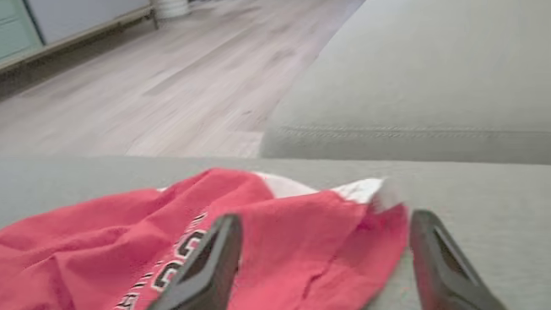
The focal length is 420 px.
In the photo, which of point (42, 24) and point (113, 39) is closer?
point (42, 24)

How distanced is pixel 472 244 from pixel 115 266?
0.194 metres

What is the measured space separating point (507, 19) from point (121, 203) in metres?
0.662

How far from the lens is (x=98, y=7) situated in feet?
8.465

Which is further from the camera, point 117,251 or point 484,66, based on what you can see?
point 484,66

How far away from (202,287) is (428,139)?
0.419 m

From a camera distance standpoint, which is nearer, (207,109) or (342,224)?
(342,224)

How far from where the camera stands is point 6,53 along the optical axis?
6.941 ft

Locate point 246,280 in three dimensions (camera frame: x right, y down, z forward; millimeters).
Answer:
(-14, 60, 197)

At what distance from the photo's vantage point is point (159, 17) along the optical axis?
330.4 cm

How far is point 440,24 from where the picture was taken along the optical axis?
0.687m

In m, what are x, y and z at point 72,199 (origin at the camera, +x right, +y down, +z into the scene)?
(-0.169, 0.038, 0.365)

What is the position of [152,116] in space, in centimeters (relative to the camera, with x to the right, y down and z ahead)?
(-44.9, -13.9, 161.1)

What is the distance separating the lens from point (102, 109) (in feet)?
5.818

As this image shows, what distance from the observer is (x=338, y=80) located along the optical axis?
572mm

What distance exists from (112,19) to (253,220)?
2.774 m

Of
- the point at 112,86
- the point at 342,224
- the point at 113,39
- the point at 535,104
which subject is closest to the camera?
the point at 342,224

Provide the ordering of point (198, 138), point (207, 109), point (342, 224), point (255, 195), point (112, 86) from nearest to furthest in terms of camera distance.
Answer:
point (342, 224)
point (255, 195)
point (198, 138)
point (207, 109)
point (112, 86)

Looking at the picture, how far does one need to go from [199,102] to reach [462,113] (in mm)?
1297

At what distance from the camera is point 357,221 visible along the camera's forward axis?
0.690 ft

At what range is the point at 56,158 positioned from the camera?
47.3 centimetres

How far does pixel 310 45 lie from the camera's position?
210.6 centimetres

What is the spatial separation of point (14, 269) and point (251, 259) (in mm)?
119
